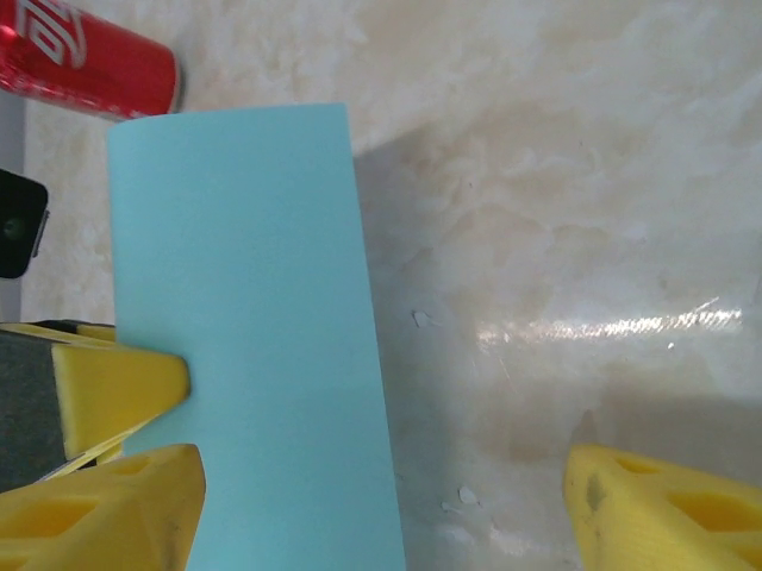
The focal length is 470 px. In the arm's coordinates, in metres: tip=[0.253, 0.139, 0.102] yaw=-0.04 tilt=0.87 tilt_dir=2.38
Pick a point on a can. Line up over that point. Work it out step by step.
Can: at (89, 71)
Going straight down, the gripper lands at: (559, 407)
Offset right in the image ≈ -0.270 m
Offset up in the image ≈ 0.196 m
Image right, in the arm's axes = (cos(yaw), sin(yaw)) = (cos(-0.04), sin(-0.04)) = (0.999, -0.040)
Image up, in the arm's axes = (-sin(yaw), cos(yaw)) = (0.040, 0.999)
Move = offset right · image right + offset up · image up = -0.270 · (0.999, -0.040) + 0.196 · (0.040, 0.999) = (-0.262, 0.207) m
Goal = tip + move = (0.253, 0.139) + (-0.262, 0.207) = (-0.009, 0.346) m
Distance to move = √((-0.262)² + 0.207²) = 0.334 m
Lined up before the move (within 0.02 m)? 0.334 ≥ 0.02, so no
